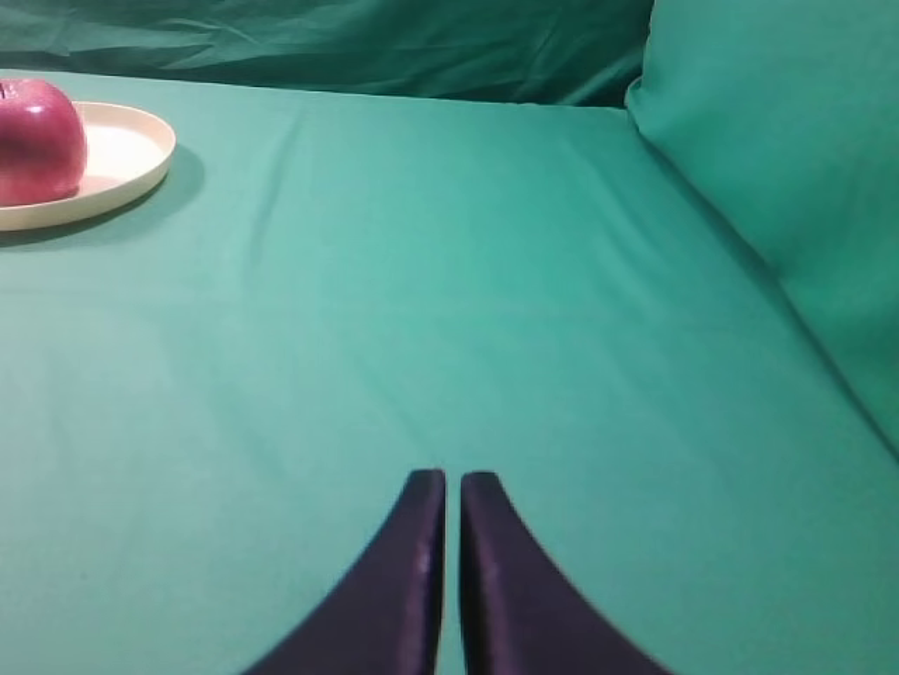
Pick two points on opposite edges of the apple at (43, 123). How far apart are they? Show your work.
Actual span ≈ 7.6 cm
Edge pixels: (43, 80), (43, 201)
Span in pixels = 201 − 80 = 121 px
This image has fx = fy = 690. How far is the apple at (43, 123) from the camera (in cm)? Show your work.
Distance = focal length × actual span / span in pixels = 690 × 7.6 / 121 = 43.3 cm
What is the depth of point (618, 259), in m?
0.441
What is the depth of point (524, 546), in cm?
9.1
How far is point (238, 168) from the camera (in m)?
0.518
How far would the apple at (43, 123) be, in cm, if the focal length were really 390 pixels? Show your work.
Distance = focal length × actual span / span in pixels = 390 × 7.6 / 121 = 24.5 cm
